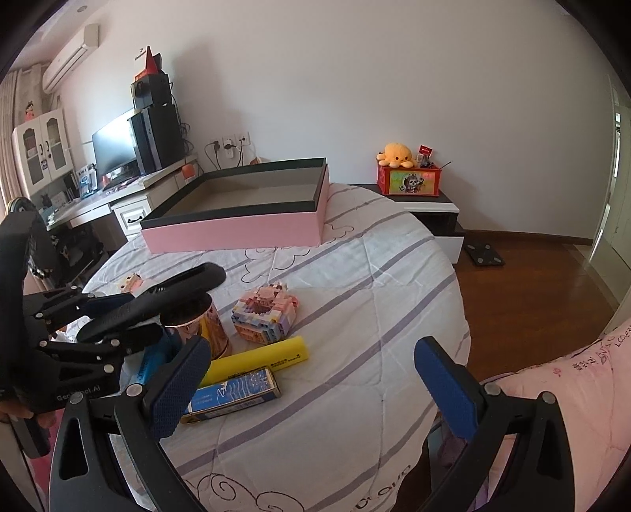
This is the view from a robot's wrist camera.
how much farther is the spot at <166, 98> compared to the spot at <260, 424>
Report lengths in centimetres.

82.1 cm.

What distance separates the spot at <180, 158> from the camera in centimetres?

119.6 cm.

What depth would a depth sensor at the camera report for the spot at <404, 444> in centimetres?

12.0 cm.

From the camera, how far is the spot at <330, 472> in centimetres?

10.8 cm.

